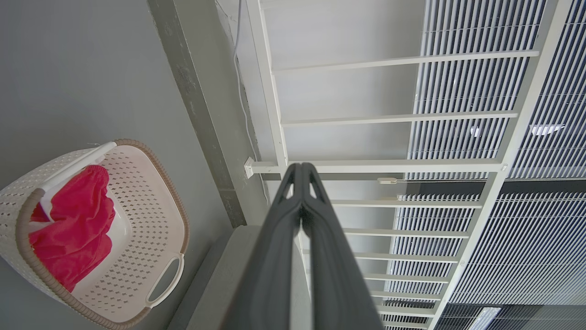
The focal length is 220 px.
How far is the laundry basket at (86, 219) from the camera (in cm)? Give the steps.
Physical size ≈ 28.9 cm
Edges: (49, 161), (146, 313)
Size in pixels = √((146 - 49)² + (313 - 161)²) = 180 px
Depth = focal length · physical size / size in pixels = 220 · 28.9 / 180 = 35.3 cm
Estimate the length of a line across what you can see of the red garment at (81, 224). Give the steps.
Physical size ≈ 12.2 cm
Edges: (53, 196), (109, 252)
Size in pixels = √((109 - 53)² + (252 - 196)²) = 79 px
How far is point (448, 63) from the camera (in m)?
0.686
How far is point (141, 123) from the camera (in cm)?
55.0
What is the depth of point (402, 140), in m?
1.063
